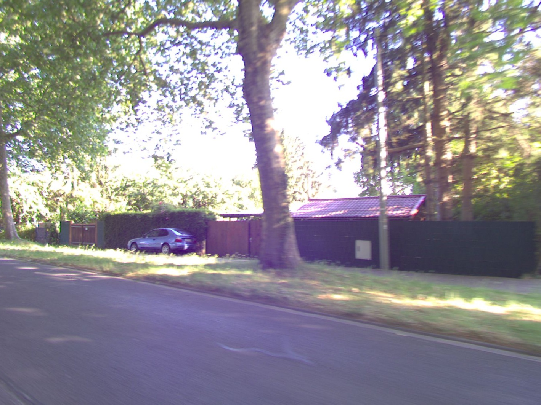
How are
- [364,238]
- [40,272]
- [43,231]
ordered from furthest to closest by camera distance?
[43,231] > [364,238] > [40,272]

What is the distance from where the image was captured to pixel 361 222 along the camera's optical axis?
17.1 m

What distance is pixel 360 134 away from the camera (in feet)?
54.1

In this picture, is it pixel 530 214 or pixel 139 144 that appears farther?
pixel 139 144

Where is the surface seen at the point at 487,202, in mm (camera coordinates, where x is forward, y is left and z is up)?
(16524, -8962, 6)

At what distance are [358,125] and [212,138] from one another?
528cm

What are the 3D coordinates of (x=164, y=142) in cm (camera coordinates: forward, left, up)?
(1363, 386, 213)

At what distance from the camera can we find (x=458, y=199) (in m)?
15.4

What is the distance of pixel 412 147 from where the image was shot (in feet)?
46.2

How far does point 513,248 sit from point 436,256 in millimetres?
2086

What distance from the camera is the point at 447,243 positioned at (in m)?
12.7

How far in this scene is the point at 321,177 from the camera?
15466 millimetres

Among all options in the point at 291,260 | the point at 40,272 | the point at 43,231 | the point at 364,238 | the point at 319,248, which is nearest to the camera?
the point at 291,260

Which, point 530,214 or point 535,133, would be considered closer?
point 535,133

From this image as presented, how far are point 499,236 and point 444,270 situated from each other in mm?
1849

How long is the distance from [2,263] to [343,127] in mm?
12789

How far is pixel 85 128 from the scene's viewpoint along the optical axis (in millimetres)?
18671

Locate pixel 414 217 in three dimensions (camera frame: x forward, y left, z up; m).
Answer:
(16.26, -5.93, -0.62)

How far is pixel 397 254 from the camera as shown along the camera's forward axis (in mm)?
13615

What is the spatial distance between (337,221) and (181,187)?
37.3 ft

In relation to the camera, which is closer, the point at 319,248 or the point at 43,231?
the point at 319,248

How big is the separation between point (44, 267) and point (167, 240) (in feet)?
25.9

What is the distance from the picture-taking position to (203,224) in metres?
19.6
